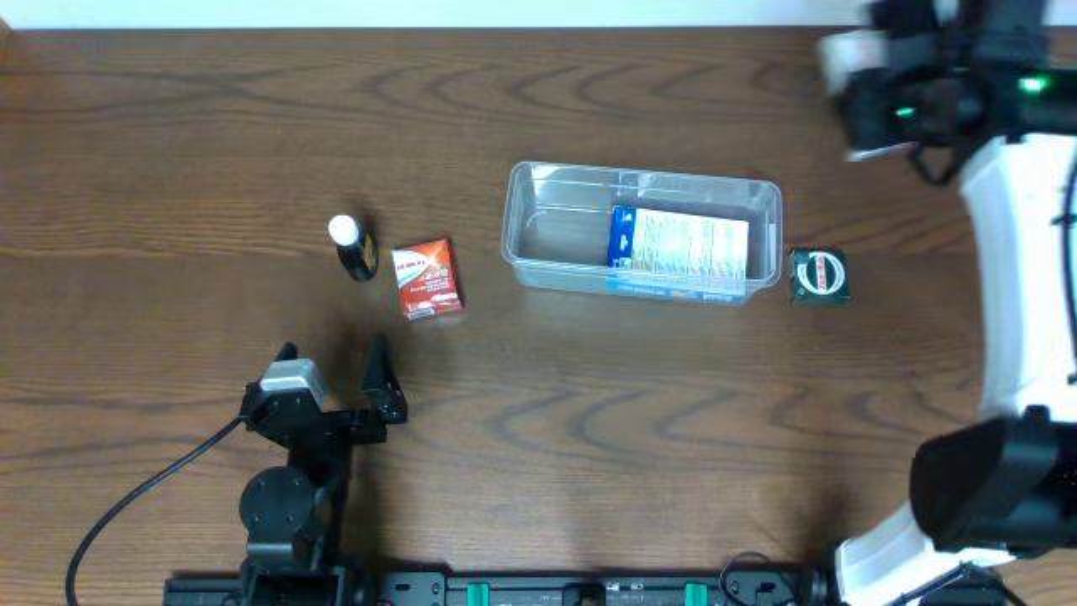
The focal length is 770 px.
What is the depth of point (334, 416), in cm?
68.8
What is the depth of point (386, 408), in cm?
71.1
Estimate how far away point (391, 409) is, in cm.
71.5
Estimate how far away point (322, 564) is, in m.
0.633
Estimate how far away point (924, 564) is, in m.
0.556
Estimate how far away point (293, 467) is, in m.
0.604
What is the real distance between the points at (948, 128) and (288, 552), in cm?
55.9
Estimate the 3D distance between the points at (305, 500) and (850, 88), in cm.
56.6
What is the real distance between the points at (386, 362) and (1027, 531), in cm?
53.3
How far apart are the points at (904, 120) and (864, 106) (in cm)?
4.2
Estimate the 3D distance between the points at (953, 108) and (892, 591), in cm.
37.8
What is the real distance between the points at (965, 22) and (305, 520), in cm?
61.5
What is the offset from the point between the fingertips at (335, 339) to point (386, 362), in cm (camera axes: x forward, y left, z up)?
-1.5, -5.3, -2.2
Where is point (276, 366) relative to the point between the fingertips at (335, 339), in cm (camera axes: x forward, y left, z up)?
-2.5, 5.0, -2.5
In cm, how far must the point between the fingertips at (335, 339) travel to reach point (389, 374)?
6.8
